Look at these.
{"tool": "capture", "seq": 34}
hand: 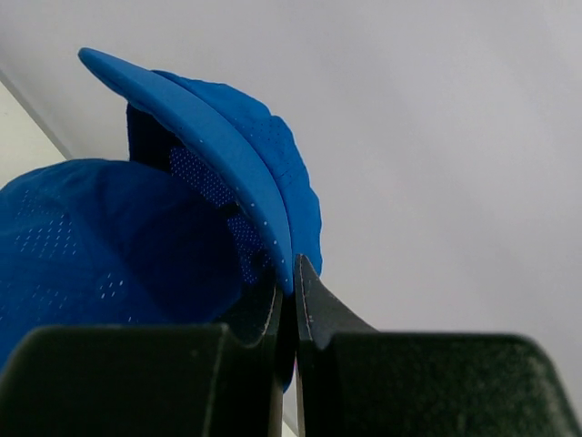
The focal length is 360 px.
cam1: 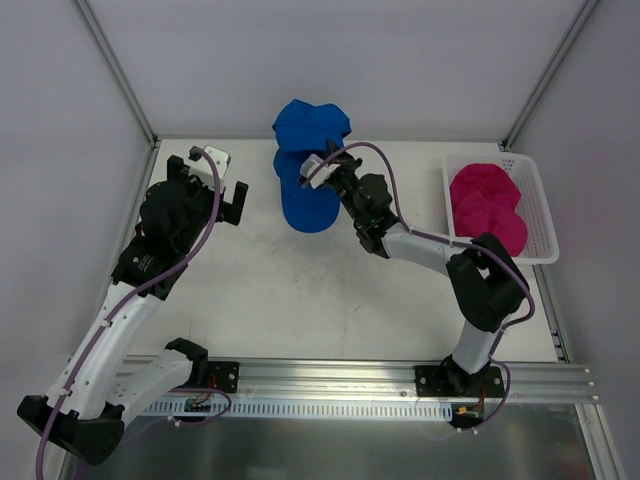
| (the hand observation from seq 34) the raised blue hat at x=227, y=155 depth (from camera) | 10.7 cm |
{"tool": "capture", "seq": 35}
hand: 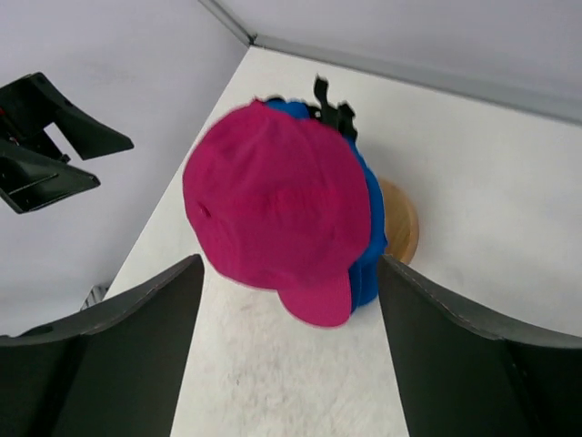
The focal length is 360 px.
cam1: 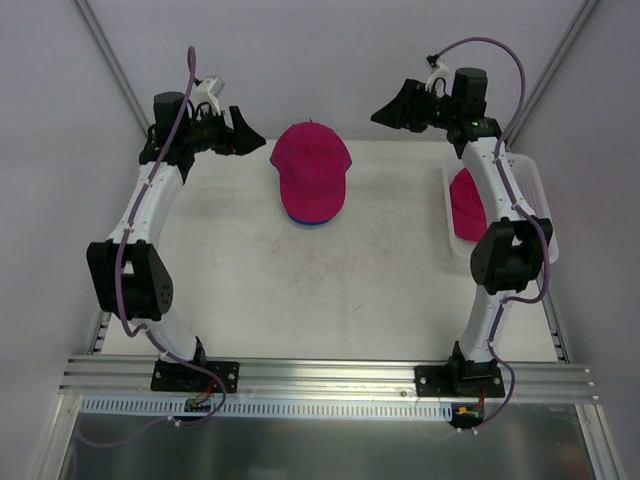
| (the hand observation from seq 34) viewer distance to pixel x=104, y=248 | 17.4 cm |
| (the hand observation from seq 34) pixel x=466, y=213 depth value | 44.2 cm |
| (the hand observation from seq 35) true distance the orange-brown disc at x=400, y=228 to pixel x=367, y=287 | 9.4 cm |
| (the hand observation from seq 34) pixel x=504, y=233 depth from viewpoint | 44.0 cm |
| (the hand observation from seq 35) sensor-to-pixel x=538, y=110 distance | 38.8 cm |
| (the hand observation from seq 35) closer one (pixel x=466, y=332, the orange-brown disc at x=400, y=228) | pixel x=466, y=332 |
